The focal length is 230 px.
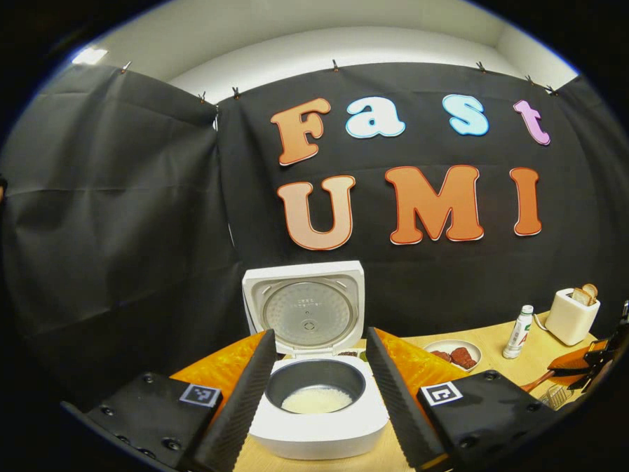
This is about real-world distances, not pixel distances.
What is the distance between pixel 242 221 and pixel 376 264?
2.113 ft

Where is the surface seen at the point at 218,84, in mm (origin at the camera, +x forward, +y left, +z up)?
(984, 592, 1057)

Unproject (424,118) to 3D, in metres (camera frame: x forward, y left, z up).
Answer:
(0.702, -0.433, 0.537)

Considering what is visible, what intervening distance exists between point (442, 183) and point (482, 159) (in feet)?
0.73

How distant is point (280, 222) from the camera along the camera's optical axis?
972 mm

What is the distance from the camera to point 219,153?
1.02 m

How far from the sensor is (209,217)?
0.92 m

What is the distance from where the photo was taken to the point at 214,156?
1.01m

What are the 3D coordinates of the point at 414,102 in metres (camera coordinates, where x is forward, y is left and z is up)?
(0.704, -0.408, 0.632)

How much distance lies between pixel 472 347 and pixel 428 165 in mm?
740

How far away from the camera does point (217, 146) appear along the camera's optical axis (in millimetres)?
1023

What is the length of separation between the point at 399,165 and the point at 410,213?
21.1 cm

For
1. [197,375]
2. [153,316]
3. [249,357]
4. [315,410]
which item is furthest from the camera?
[153,316]

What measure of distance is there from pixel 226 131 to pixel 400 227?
1004 millimetres

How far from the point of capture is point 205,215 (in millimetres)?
890

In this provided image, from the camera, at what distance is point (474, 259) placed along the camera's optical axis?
693mm

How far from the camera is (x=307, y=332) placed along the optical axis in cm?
45.1

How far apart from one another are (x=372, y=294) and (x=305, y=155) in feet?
2.29

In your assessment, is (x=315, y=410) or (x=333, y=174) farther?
(x=333, y=174)

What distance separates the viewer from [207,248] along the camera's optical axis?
878mm

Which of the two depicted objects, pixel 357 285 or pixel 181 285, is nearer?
pixel 357 285

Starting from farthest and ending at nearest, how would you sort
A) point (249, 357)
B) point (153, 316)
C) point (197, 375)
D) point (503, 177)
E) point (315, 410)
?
point (503, 177)
point (153, 316)
point (315, 410)
point (249, 357)
point (197, 375)
